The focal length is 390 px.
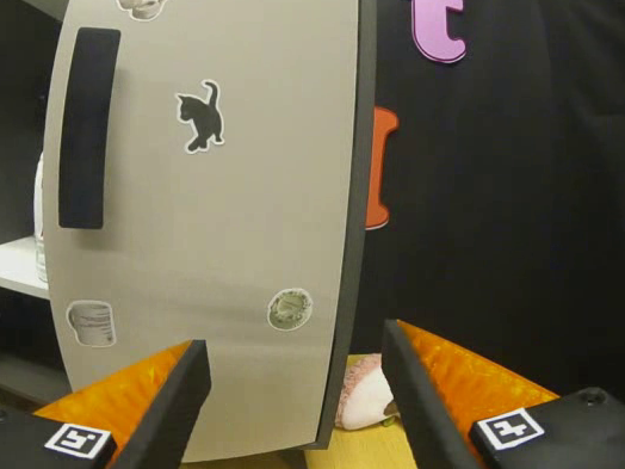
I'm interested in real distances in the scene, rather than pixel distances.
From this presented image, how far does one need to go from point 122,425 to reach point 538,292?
110.4 cm

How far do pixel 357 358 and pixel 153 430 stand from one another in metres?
0.873

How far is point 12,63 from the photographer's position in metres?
0.393

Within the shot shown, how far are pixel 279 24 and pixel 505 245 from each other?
33.56 inches

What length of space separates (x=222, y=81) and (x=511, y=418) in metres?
0.311

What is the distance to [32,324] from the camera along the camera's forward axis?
22.21 inches

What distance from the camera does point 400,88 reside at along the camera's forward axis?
810mm

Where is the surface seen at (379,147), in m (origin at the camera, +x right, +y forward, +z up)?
(0.153, 0.821, 0.217)

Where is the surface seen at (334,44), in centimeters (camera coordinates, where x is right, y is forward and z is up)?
(2.3, 31.0, 19.7)

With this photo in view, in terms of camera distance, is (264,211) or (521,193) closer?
(264,211)

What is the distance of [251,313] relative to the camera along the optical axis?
34.4cm

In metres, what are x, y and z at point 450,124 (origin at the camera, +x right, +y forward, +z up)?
(0.338, 0.839, 0.288)

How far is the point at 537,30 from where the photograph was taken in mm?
799

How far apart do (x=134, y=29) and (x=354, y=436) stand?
2.558 ft

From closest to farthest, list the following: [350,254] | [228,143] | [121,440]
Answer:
[121,440] → [228,143] → [350,254]

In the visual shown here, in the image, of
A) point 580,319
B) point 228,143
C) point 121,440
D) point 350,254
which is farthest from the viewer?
point 580,319

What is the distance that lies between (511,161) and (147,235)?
0.886 metres

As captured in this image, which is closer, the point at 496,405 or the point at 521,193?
the point at 496,405

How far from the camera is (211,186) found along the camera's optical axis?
0.992 ft

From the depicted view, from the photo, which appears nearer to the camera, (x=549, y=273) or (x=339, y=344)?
(x=339, y=344)

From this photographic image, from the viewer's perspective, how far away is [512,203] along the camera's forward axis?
0.884 meters

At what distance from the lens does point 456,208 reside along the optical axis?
0.878 meters

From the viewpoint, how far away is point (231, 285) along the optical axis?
330 mm
